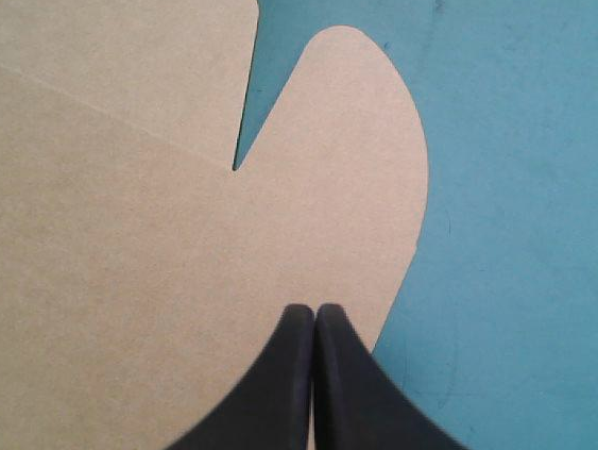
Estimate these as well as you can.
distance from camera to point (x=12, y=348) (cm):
26
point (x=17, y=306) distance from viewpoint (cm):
26
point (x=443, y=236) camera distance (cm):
26
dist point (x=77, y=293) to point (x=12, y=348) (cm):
4
